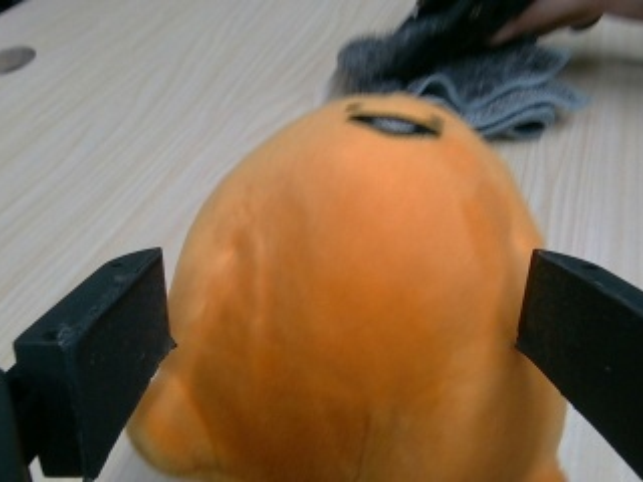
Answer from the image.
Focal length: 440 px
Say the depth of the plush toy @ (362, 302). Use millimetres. 96
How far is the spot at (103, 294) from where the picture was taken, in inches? 3
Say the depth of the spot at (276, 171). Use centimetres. 11
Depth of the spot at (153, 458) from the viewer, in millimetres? 105
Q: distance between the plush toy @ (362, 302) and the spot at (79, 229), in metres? 0.21
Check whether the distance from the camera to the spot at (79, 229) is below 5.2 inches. no
